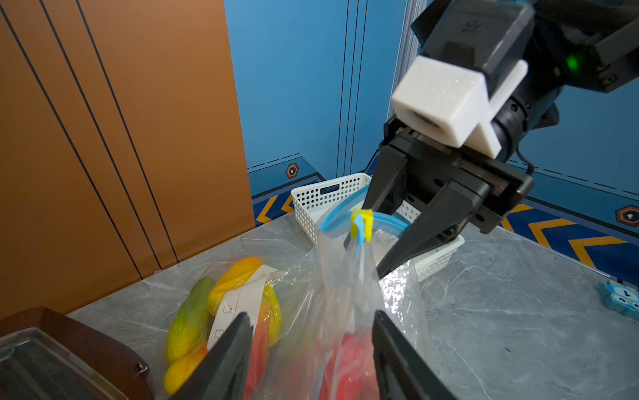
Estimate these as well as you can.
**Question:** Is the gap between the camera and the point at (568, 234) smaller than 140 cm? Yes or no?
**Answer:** Yes

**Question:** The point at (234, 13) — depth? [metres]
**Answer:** Around 0.422 m.

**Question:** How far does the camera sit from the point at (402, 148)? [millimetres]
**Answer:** Depth: 169 mm.

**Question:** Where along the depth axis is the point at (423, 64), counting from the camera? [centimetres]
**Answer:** About 9.8 cm.

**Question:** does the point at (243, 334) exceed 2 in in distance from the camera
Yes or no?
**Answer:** Yes

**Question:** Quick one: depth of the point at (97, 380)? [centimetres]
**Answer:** It's roughly 22.5 cm from the lens.

